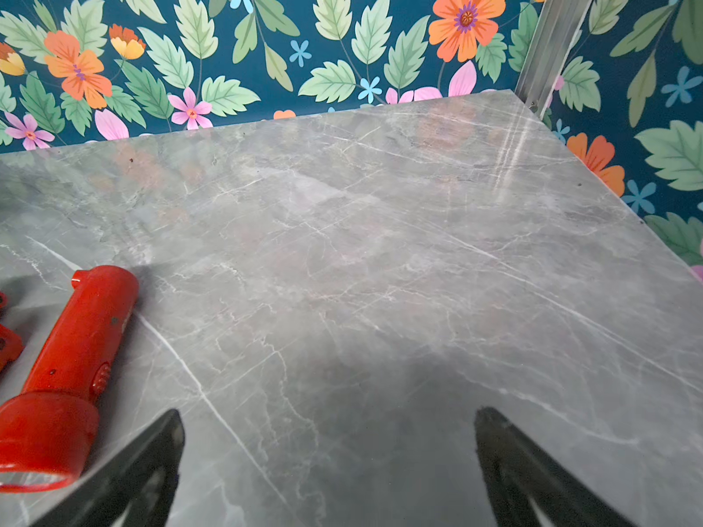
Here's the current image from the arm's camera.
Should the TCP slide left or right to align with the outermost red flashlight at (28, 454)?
Left
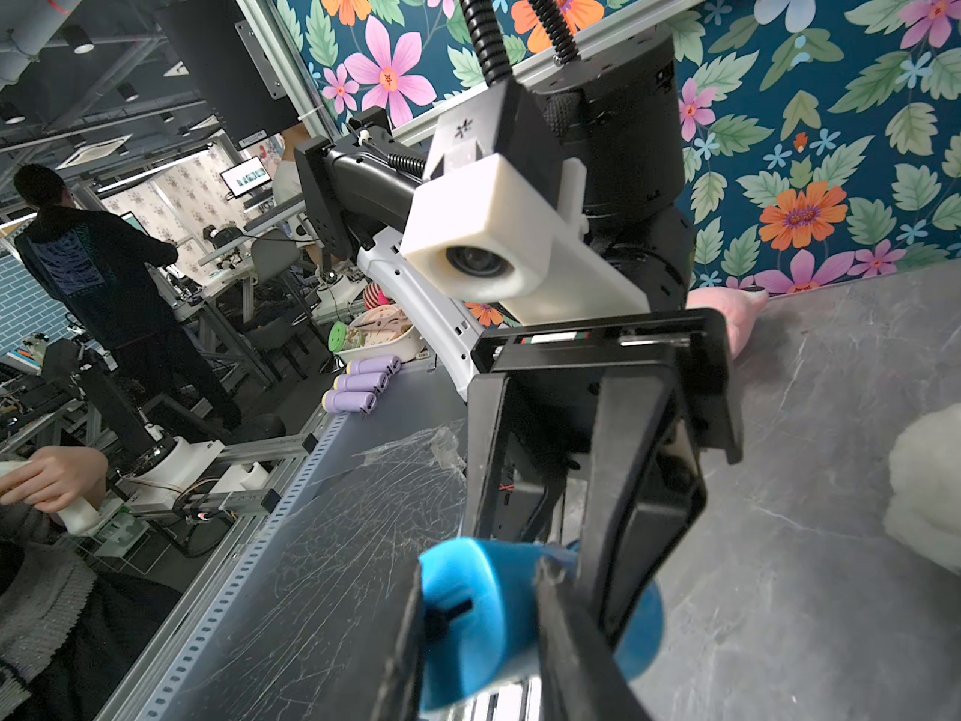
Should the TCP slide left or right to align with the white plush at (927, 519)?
Right
